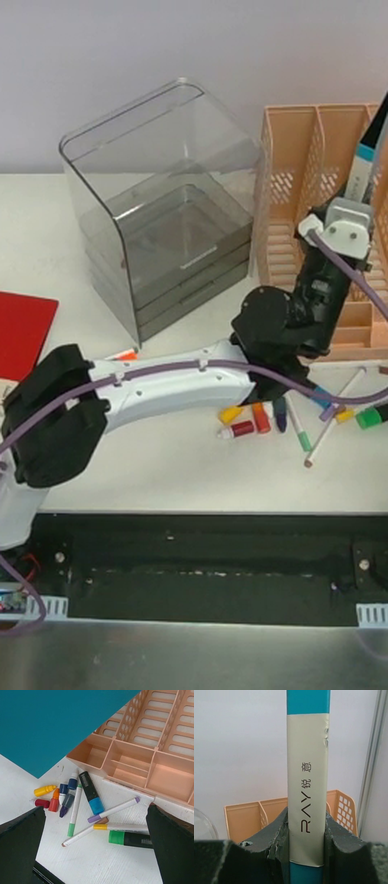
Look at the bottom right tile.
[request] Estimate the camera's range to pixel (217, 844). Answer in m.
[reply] 0.035 m.
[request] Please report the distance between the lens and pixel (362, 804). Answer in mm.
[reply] 654 mm.
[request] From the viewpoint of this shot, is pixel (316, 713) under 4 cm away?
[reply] No.
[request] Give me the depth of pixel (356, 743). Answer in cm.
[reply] 58.0 cm.
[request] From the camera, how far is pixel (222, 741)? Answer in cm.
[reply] 46.9 cm.
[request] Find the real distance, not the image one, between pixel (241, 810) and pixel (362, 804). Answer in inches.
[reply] 17.7 in.
